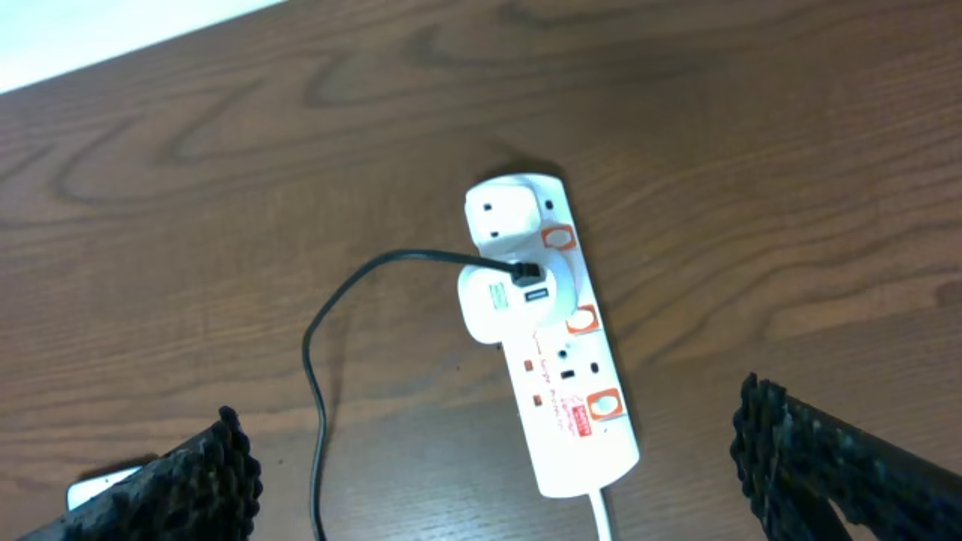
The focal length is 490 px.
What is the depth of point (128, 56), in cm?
42.7
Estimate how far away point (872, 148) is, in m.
0.32
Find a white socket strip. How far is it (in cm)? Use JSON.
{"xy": [543, 320], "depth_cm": 28.4}
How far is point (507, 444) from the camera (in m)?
0.33
